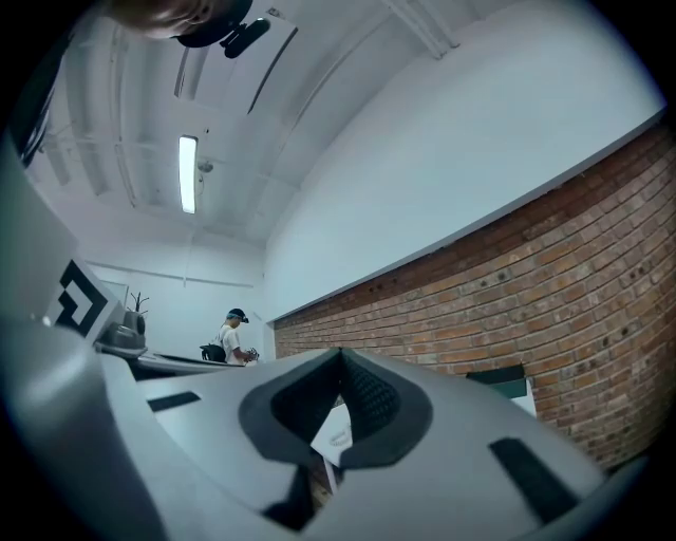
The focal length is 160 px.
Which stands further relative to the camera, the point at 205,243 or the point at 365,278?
the point at 205,243

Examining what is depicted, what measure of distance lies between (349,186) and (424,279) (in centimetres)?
92.9

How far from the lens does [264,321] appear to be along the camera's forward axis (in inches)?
105.83

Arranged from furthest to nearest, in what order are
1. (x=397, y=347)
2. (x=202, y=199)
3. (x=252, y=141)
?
(x=202, y=199), (x=252, y=141), (x=397, y=347)

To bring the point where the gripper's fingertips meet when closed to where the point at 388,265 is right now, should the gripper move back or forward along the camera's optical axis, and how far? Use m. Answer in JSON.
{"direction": "forward", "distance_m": 0.740}

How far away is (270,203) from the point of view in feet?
8.042

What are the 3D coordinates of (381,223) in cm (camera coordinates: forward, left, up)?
(90.9, -25.0, 27.6)

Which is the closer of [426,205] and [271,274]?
[426,205]

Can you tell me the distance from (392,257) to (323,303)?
3.011ft

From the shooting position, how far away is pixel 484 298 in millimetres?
558

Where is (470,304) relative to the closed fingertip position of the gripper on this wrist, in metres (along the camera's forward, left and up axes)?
(0.494, -0.603, -0.106)

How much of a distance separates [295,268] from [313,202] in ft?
2.605

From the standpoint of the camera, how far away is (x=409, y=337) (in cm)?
81.5

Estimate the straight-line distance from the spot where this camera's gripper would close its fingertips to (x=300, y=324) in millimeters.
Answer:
1932

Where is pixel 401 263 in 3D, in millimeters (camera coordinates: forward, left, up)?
(840, -341, 35)

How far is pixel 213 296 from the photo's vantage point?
2.460 metres

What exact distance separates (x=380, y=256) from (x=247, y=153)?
2.157 m

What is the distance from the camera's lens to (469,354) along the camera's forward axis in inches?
21.92

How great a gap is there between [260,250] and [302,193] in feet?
6.161

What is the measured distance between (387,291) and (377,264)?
20.6cm

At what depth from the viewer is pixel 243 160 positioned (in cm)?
170.3

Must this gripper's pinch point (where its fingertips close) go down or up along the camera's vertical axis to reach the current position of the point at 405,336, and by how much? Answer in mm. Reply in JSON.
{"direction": "down", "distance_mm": 327}

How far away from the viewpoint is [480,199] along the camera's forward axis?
49.7 cm

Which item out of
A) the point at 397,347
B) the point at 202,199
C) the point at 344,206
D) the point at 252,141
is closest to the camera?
the point at 397,347

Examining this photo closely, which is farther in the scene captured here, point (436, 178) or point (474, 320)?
point (436, 178)

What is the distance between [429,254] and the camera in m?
0.799

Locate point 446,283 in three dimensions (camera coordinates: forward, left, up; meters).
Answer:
(0.709, -0.531, -0.068)
